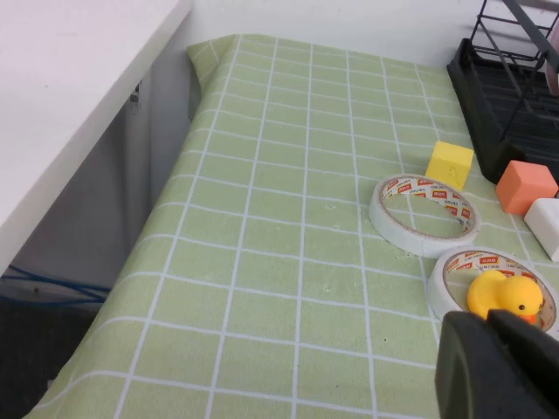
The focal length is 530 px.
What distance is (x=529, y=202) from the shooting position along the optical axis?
48.0 cm

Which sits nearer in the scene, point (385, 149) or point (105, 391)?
point (105, 391)

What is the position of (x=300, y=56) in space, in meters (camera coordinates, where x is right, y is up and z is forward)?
(0.033, 0.212, 0.698)

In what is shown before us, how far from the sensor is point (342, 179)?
492 millimetres

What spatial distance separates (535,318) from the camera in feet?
1.170

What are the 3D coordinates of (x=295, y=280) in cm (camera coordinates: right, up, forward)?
(1.4, -4.6, 38.2)

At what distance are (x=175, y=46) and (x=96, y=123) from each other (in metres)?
0.312

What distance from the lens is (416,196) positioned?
0.488 meters

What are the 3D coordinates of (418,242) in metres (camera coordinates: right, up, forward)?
(0.113, -0.020, 0.419)

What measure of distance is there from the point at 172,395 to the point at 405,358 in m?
0.150

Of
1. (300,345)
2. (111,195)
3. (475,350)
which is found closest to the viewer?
(475,350)

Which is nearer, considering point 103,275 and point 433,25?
point 433,25

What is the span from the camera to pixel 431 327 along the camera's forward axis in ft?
1.208

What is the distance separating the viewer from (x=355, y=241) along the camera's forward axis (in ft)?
1.399

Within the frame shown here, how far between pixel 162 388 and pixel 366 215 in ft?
0.757

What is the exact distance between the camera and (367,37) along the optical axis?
73.5 centimetres

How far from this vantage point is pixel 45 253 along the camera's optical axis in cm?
99.8

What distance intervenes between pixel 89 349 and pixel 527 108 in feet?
1.782

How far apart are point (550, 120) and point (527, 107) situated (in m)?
0.030

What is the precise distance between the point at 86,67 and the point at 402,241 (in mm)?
376

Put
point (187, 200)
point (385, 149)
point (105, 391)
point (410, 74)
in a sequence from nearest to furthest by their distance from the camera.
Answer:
1. point (105, 391)
2. point (187, 200)
3. point (385, 149)
4. point (410, 74)

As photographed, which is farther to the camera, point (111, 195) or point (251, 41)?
point (111, 195)

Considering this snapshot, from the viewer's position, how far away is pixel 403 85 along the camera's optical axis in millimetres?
674
